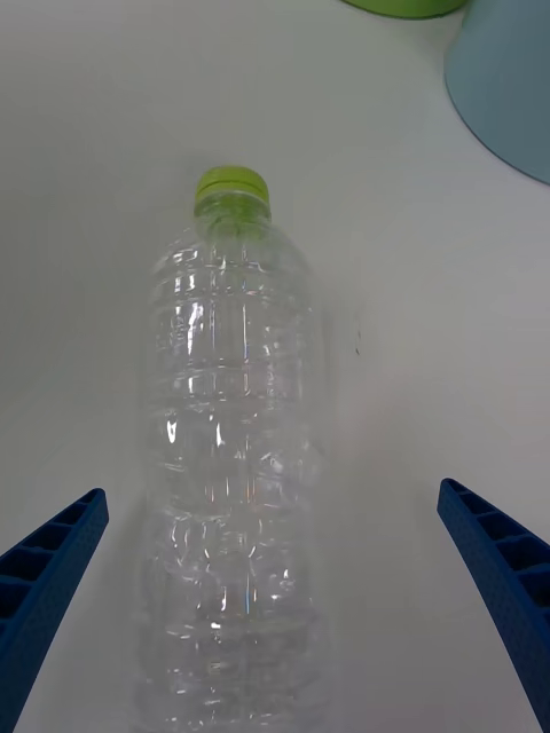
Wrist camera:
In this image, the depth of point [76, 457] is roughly 6.9 in.
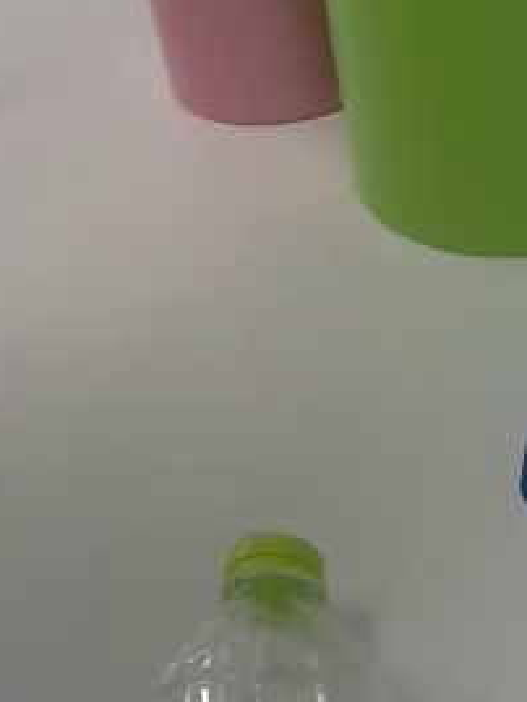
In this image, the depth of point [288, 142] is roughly 22.8 in.
